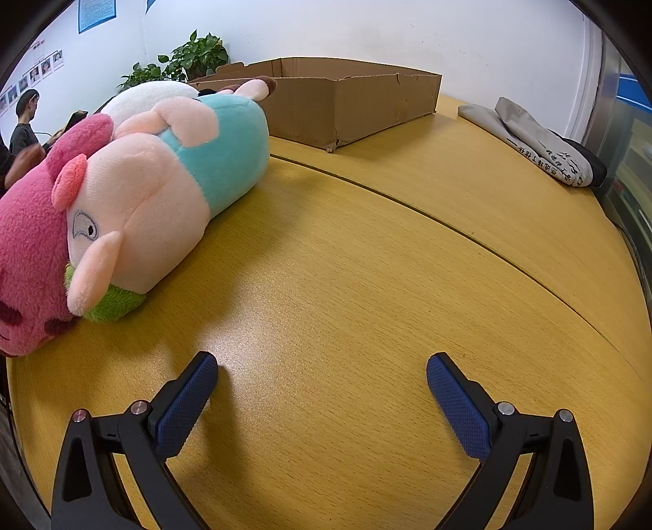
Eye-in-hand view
**pixel (481, 104) or pixel (155, 285) nearer to camera**
pixel (155, 285)

**What's the distance between pixel (155, 285) and pixel (296, 468)? Measure in cm. Number only.**
13.3

**Tell me how far into the scene pixel (325, 440) sits, measured from the camera. Measure in cm. Number only.**
9.5

**Is it the case that pixel (402, 434) is closer to the camera than pixel (393, 312)? Answer yes or no.**
yes

